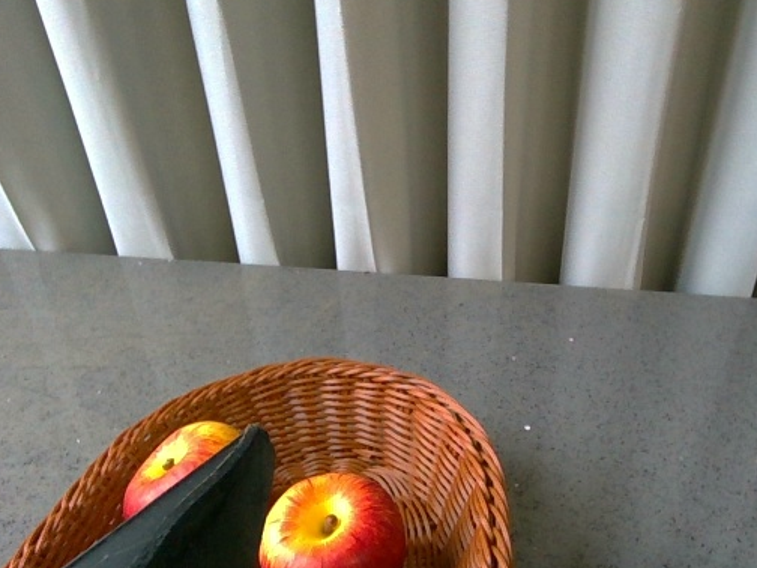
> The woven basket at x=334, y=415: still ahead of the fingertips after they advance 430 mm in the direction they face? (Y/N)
N
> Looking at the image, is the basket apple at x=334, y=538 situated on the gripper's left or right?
The answer is left.
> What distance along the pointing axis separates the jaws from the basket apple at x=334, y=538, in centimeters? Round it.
The basket apple at x=334, y=538 is 11 cm ahead.
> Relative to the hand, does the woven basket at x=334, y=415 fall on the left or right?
That's left.
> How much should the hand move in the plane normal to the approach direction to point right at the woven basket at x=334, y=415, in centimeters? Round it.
Move the gripper 9 cm to the left and 19 cm down.
